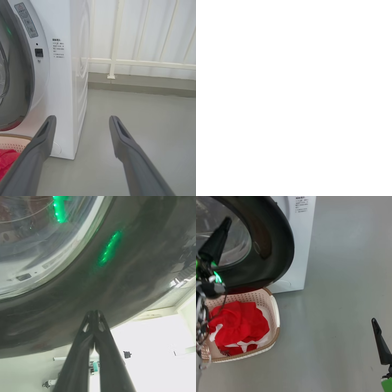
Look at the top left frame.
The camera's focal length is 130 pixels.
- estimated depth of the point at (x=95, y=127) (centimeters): 81
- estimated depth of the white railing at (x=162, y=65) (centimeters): 128
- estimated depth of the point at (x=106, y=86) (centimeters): 126
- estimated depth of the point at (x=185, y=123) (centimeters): 92
